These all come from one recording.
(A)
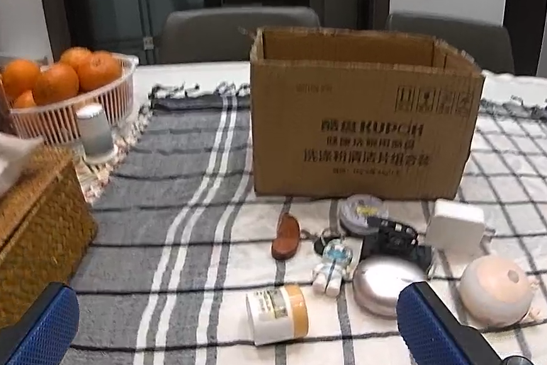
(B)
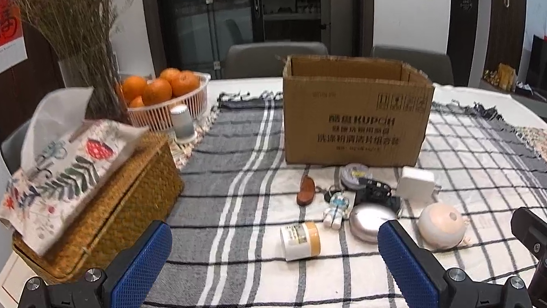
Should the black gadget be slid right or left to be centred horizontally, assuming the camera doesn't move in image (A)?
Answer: Left
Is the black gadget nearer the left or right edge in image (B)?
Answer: Right
